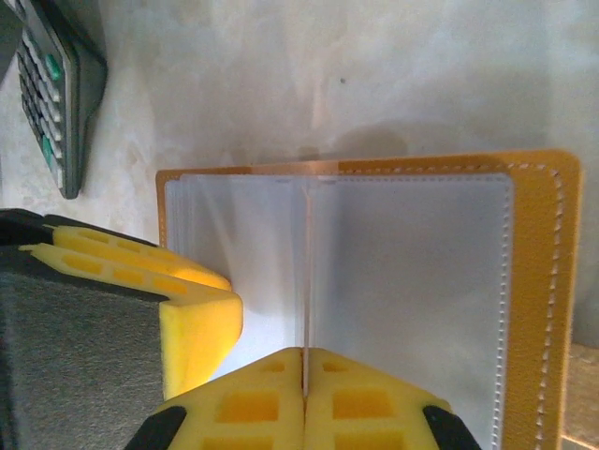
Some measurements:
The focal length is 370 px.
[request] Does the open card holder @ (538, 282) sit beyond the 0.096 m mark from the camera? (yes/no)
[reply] No
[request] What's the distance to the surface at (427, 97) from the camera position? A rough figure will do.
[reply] Close to 0.09 m.
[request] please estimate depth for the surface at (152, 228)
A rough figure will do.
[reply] It's 0.20 m away.
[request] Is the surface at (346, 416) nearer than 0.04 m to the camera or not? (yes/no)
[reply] No
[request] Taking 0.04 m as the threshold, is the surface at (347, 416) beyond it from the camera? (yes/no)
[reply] Yes
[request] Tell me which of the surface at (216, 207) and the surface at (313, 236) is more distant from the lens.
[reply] The surface at (216, 207) is the farther one.
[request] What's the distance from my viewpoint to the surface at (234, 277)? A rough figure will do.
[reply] It's roughly 0.14 m from the lens.
